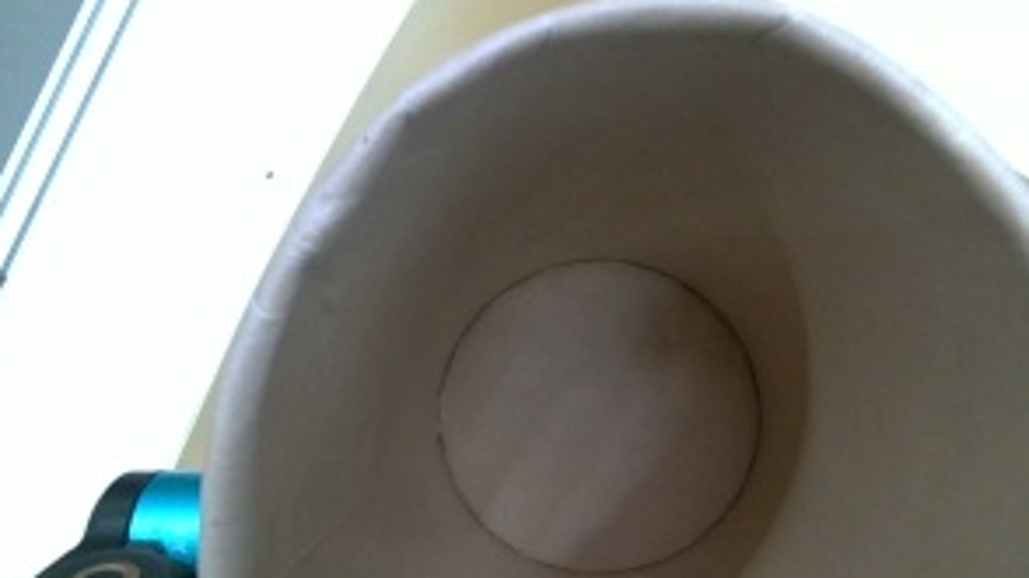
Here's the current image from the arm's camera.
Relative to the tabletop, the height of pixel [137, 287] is 0 mm.
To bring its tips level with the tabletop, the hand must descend 174 mm.
